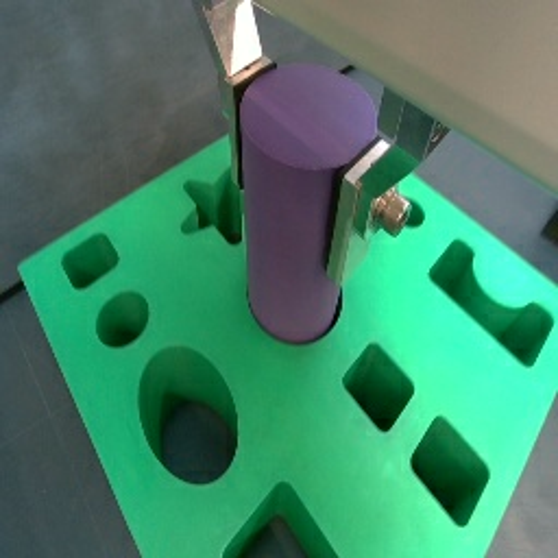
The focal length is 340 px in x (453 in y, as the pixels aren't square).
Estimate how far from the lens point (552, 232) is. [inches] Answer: 11.1 in
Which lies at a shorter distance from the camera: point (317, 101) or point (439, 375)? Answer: point (317, 101)
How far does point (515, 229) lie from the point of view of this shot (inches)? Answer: 11.5 in
